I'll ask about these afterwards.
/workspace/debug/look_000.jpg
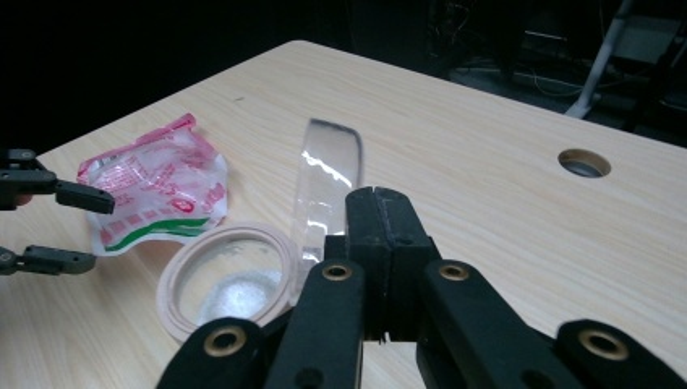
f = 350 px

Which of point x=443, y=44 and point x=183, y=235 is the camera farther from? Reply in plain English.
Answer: Point x=443, y=44, by depth.
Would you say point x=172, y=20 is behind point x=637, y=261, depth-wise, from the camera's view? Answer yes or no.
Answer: yes
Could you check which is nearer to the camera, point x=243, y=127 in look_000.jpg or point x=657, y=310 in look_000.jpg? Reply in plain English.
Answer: It looks like point x=657, y=310 in look_000.jpg is nearer.
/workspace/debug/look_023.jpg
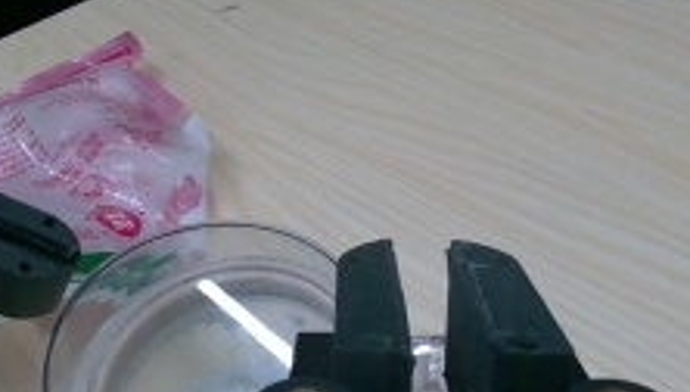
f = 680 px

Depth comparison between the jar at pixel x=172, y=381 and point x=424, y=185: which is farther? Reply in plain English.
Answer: Probably point x=424, y=185.
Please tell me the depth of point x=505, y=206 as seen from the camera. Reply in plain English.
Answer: Depth: 0.327 m.
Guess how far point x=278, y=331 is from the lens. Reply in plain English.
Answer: The depth is 0.188 m.
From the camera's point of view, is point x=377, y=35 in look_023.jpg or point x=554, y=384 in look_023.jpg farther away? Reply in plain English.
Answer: Point x=377, y=35 in look_023.jpg lies farther out.
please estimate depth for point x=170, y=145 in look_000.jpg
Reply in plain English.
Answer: Around 0.390 m.
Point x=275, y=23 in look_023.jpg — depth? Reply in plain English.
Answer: The camera is 0.490 m from point x=275, y=23 in look_023.jpg.
